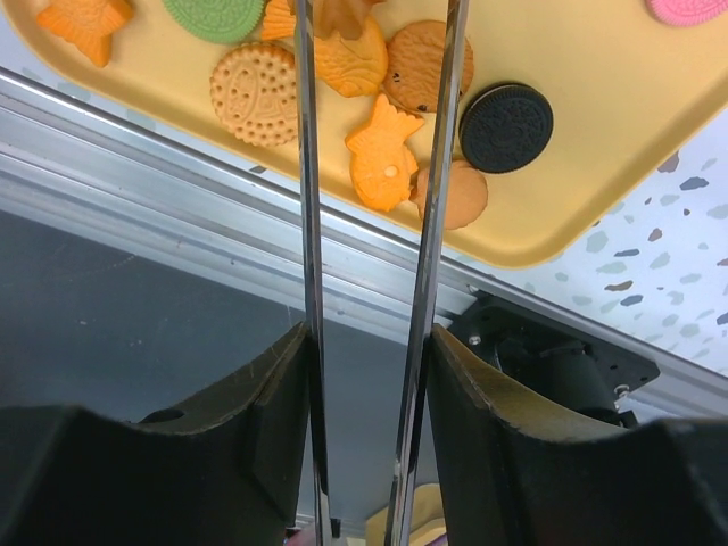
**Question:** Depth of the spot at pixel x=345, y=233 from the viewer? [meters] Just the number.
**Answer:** 0.284

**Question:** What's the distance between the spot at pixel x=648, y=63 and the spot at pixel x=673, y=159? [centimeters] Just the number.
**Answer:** 6.7

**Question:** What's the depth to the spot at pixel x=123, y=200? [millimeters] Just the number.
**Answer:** 260

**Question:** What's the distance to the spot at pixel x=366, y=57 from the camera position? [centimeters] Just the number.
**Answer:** 19.0

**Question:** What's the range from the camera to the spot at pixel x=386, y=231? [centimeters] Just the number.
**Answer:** 28.4

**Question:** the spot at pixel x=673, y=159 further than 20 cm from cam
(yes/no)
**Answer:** Yes.

